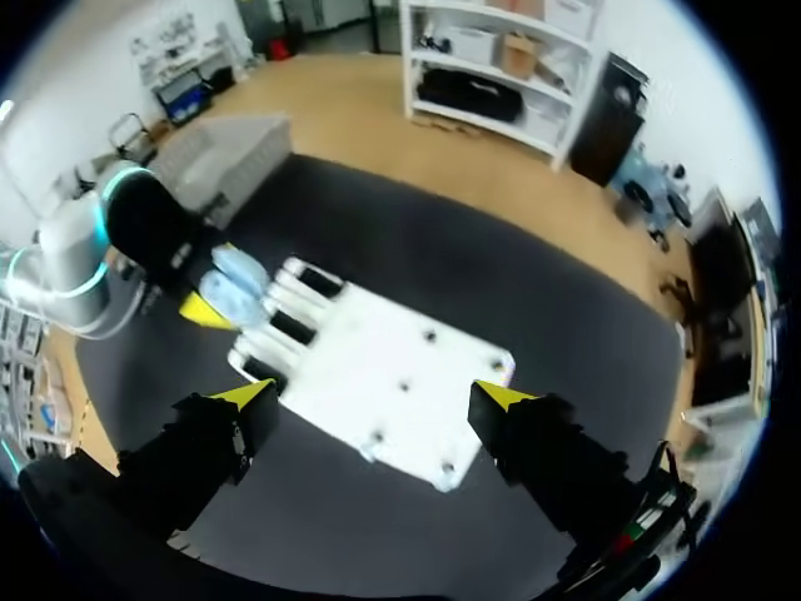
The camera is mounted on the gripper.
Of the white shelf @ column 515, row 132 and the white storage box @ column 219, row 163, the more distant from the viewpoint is the white shelf.
